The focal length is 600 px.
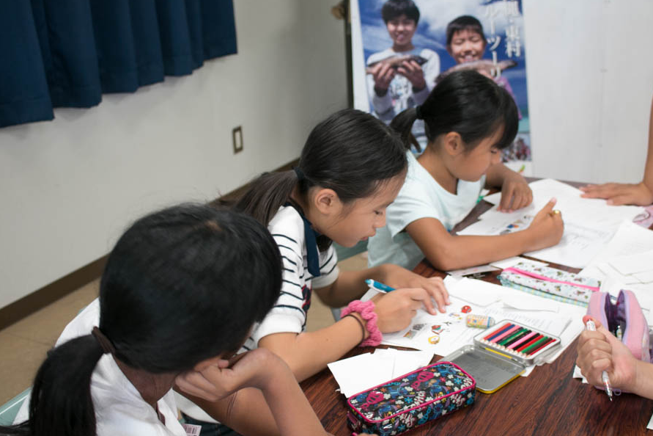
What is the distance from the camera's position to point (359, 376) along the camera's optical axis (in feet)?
3.28

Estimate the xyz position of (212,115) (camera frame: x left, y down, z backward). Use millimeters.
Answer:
(661, -595, -3514)

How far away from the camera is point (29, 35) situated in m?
2.21

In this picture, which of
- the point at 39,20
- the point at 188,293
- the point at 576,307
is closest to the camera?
the point at 188,293

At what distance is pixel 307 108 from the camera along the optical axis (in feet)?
14.6

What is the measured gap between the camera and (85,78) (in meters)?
2.45

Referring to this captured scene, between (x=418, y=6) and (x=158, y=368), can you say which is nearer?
(x=158, y=368)

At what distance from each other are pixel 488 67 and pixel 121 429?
7.21 feet

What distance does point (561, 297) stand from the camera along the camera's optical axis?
1.22 m

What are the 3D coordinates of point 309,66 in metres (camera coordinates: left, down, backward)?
(0.12, -1.10, -4.37)

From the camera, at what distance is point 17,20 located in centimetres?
218

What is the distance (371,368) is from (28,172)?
79.5 inches

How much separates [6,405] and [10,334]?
5.96ft

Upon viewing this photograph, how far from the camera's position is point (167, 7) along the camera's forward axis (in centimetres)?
286

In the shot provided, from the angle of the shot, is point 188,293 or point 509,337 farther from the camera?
point 509,337

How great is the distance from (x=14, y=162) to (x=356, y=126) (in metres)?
1.78

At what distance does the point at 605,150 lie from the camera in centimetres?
304

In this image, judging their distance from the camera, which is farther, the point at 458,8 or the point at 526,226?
the point at 458,8

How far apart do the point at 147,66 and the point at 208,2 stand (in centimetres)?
62

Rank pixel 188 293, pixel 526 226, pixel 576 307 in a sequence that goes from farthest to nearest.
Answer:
pixel 526 226
pixel 576 307
pixel 188 293

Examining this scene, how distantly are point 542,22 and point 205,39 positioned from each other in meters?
1.74

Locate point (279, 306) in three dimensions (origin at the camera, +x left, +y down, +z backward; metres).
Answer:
(0.08, 0.16, -1.08)

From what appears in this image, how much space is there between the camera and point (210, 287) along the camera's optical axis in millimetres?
707
